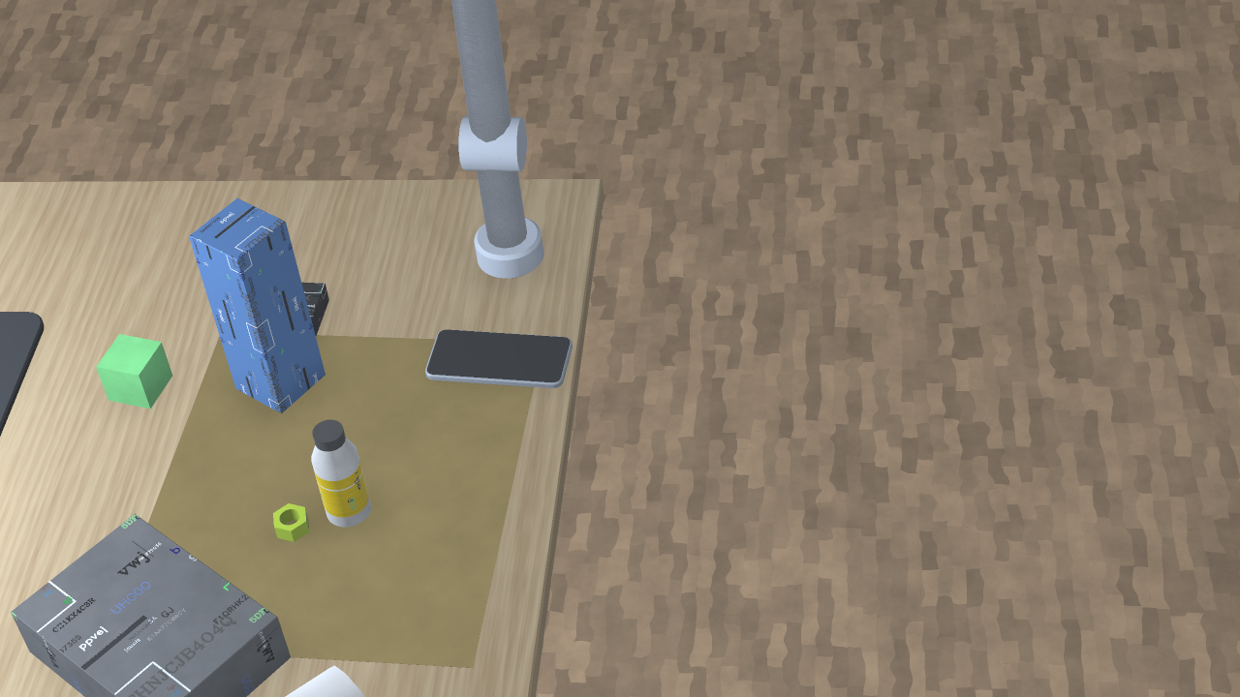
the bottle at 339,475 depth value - 1.9 m.
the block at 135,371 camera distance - 2.0 m.
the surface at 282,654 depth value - 1.8 m.
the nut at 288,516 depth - 1.9 m.
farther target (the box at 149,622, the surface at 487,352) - The surface at 487,352.
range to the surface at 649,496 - 3.0 m.
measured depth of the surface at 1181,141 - 3.5 m.
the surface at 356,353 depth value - 2.1 m.
